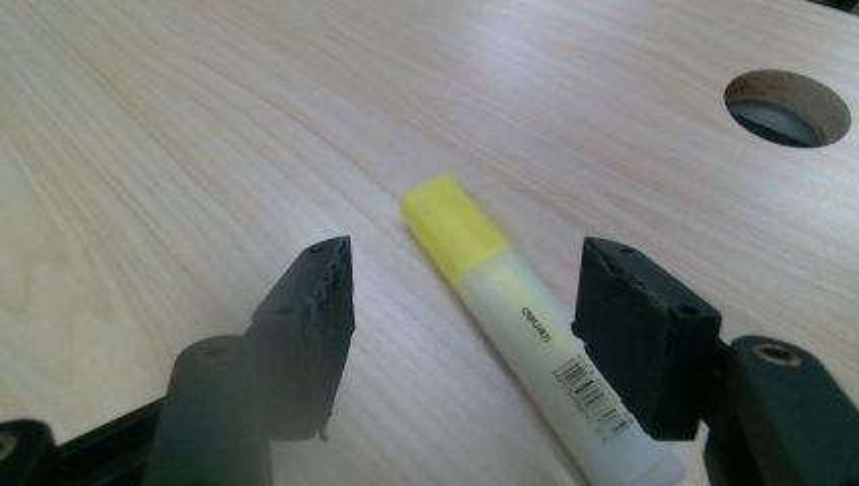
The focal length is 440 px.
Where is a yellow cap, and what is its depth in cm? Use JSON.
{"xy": [460, 237], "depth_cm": 15.1}
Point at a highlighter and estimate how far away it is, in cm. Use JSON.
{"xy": [523, 316], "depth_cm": 13.5}
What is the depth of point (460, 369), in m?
0.145
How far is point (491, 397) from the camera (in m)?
0.139
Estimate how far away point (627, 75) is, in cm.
20.8
